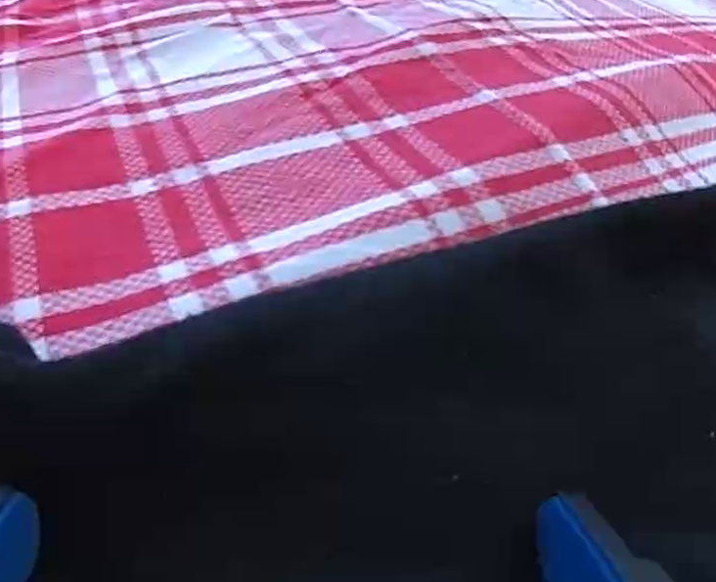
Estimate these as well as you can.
Measured from the camera, the surface at (x=681, y=559) is 0.104 metres away.
In this photo, of the surface at (x=387, y=200) and the surface at (x=310, y=315), the one closer to the camera is the surface at (x=310, y=315).
From the camera's viewpoint, the farther of the surface at (x=3, y=395) and the surface at (x=353, y=17) is the surface at (x=353, y=17).
When the surface at (x=150, y=38) and the surface at (x=704, y=273) are compared by distance to the camera, the closer is the surface at (x=704, y=273).
A straight line from the surface at (x=704, y=273) to the surface at (x=681, y=559) would be 0.081 metres long.
